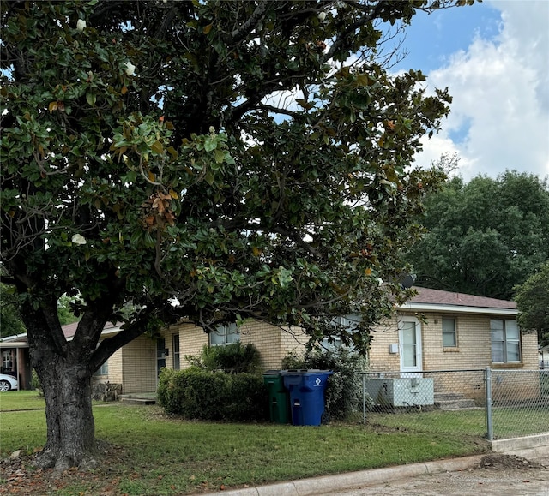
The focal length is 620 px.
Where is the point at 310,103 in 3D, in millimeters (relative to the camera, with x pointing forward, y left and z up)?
(7652, -453, 1803)

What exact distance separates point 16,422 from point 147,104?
9390 mm

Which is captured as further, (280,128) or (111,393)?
(111,393)

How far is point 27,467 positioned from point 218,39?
6223mm

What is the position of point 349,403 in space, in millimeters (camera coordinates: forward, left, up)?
(13508, -1648, -3427)

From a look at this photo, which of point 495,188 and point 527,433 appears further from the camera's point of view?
point 495,188

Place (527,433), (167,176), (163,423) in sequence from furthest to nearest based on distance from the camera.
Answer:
(163,423) > (527,433) > (167,176)

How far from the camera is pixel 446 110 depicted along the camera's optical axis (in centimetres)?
836

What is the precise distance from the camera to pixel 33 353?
8789mm

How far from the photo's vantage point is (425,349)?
18125mm

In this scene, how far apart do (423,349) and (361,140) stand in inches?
471

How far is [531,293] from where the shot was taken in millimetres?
17594

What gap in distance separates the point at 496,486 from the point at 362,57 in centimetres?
614

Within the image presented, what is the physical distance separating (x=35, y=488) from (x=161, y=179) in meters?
4.24

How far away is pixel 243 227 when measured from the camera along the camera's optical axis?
28.1ft

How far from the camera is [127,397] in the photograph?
68.6 ft

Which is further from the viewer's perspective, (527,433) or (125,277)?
(527,433)

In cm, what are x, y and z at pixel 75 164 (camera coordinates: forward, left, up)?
(653, 211, 89)

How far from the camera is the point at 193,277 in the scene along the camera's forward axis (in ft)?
22.3

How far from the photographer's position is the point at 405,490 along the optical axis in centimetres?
788

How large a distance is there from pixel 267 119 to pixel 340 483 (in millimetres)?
5235

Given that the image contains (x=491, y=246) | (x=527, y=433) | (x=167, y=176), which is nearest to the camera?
(x=167, y=176)

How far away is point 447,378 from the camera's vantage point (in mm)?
18438
